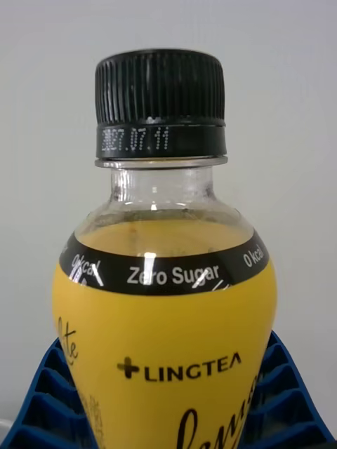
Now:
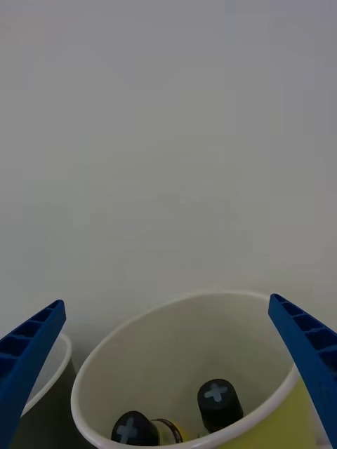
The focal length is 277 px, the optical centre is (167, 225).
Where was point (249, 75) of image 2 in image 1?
out of view
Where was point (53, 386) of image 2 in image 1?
out of view
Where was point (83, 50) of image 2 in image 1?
out of view
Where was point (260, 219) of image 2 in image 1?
out of view
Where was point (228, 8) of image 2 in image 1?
out of view
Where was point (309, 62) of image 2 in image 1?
out of view
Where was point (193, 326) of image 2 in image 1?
out of view
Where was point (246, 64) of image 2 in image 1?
out of view
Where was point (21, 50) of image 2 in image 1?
out of view
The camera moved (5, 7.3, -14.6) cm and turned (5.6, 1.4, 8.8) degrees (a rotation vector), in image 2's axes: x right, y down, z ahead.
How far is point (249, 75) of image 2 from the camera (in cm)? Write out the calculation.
In image 1: out of view, so can't triangulate
Estimated depth ≈ 29.1 cm
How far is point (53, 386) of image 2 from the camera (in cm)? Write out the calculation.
In image 1: out of view, so can't triangulate
Estimated depth ≈ 25.8 cm
